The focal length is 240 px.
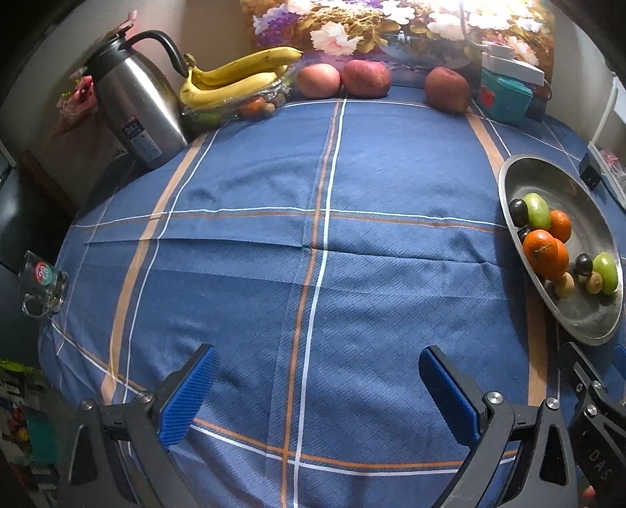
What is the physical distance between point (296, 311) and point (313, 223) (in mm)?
81

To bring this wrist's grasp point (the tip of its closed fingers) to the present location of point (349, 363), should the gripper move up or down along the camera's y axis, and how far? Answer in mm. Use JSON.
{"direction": "down", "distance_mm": 30}

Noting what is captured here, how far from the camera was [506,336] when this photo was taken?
14.9cm

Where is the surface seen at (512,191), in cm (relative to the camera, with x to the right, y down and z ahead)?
(22.1, -9.4, 19.1)

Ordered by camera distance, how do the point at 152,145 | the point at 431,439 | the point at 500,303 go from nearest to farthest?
the point at 431,439, the point at 500,303, the point at 152,145

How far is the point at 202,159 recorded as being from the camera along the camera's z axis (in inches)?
11.64

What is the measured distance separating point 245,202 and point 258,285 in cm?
10.0

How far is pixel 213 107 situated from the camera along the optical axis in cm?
28.1

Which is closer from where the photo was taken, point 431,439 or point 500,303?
point 431,439

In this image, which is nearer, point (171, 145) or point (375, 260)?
point (375, 260)

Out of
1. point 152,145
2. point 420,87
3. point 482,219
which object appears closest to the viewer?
point 482,219

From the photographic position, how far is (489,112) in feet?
0.838

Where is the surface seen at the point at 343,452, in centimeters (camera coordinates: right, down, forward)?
(1.9, 12.8, 13.7)

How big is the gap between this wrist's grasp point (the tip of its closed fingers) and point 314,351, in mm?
48

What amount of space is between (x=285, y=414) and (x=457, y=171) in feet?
0.943

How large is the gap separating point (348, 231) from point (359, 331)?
8.6 cm

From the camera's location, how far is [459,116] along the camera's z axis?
10.13 inches

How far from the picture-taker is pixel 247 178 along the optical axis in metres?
0.256

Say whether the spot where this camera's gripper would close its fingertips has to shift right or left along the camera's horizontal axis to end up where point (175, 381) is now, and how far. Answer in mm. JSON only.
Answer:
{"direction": "left", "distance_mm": 55}

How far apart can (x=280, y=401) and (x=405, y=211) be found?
195 millimetres

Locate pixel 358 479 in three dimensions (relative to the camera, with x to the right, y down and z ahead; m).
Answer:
(0.030, 0.149, 0.125)

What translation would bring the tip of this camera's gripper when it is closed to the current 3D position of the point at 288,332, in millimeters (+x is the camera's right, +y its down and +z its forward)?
(-22, 10, 51)

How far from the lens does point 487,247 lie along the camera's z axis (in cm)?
17.9

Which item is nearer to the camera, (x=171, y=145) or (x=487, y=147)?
(x=487, y=147)

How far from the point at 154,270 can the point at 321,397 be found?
0.222 m

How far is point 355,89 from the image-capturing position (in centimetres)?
28.8

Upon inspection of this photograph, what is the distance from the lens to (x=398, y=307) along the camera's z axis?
0.573ft
